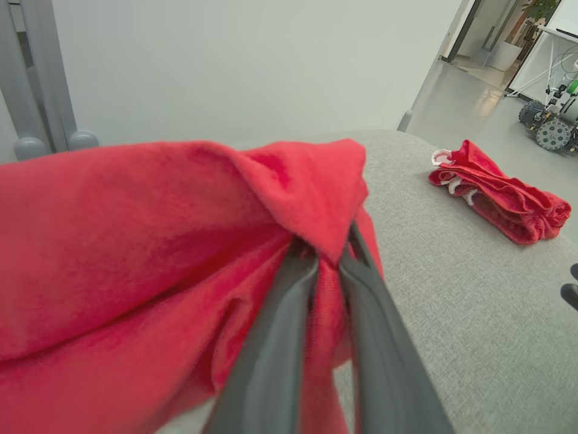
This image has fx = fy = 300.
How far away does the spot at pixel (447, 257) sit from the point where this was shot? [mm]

It's about 261mm away.

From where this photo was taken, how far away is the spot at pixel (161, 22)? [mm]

Depth: 456mm.

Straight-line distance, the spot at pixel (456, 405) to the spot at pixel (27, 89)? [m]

About 0.617m apart.

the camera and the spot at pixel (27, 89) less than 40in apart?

Yes.

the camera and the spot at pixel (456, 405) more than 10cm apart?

Yes.

